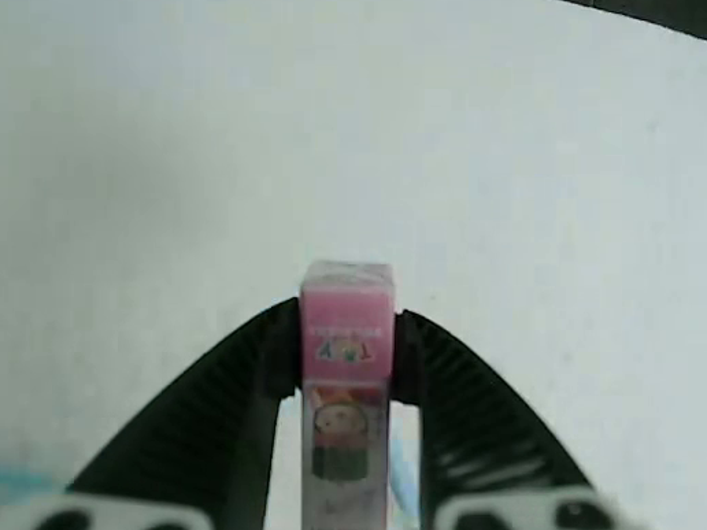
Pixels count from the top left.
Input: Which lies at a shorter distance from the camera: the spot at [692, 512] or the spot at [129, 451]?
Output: The spot at [129, 451]
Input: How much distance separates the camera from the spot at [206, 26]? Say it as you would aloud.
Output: Thirty-nine centimetres
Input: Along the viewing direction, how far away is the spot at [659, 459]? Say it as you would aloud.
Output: Thirty-three centimetres
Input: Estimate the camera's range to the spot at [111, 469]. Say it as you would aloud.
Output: Nine centimetres
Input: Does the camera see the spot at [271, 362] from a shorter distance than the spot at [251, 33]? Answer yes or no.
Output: Yes
